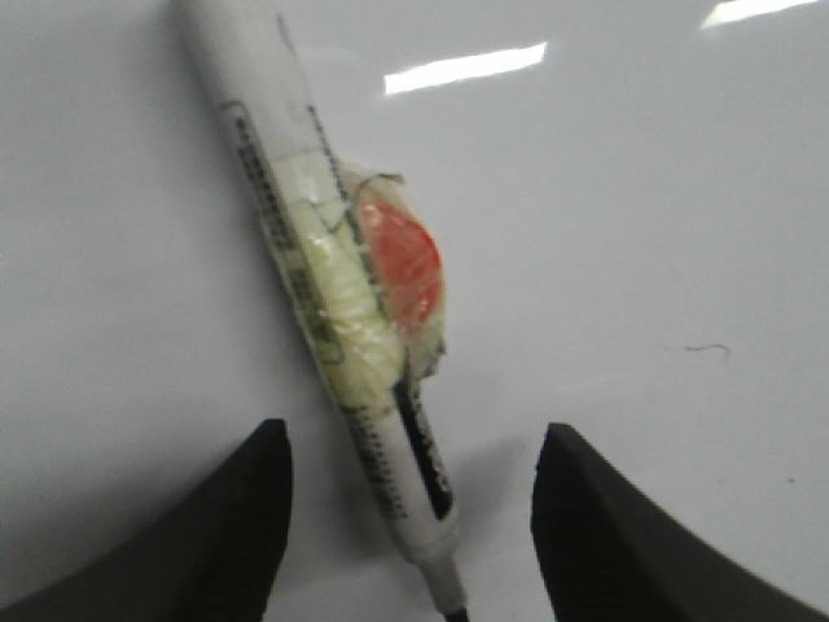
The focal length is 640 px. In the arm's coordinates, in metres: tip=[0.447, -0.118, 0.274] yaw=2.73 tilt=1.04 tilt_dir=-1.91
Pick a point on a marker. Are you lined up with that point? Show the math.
Marker: at (358, 262)
Going straight down, the gripper lands at: (413, 466)
Gap right in the picture ~ -0.006 m
Gap up in the picture ~ 0.022 m
Picture right, in the arm's axes = (cos(yaw), sin(yaw)) = (cos(2.73), sin(2.73)) = (-0.916, 0.400)
Picture up, in the arm's axes = (-sin(yaw), cos(yaw)) = (-0.400, -0.916)
Move = gap right * picture right + gap up * picture up = -0.006 * (-0.916, 0.400) + 0.022 * (-0.400, -0.916) = (-0.003, -0.023) m
New position = tip + move = (0.447, -0.118) + (-0.003, -0.023) = (0.444, -0.141) m
Length of the move = sqrt((-0.003)**2 + (-0.023)**2) = 0.023 m
Lined up (within 0.02 m)? 0.023 >= 0.02, so no
